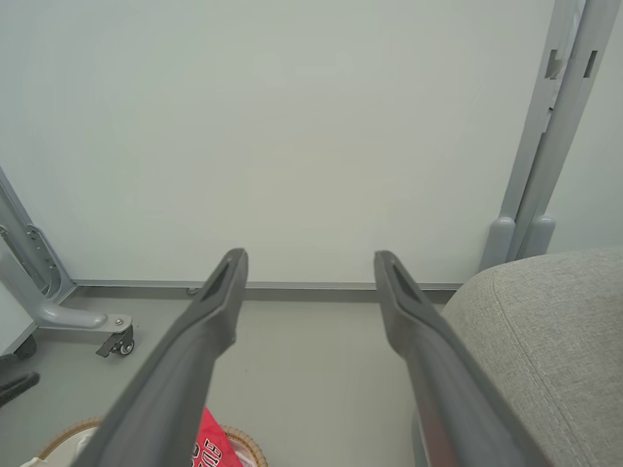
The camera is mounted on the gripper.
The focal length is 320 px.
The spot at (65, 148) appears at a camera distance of 54.8 centimeters.
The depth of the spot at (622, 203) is 52.6 centimeters.
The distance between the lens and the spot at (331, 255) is 63.3 centimeters.
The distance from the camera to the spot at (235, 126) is 50.7 centimeters.
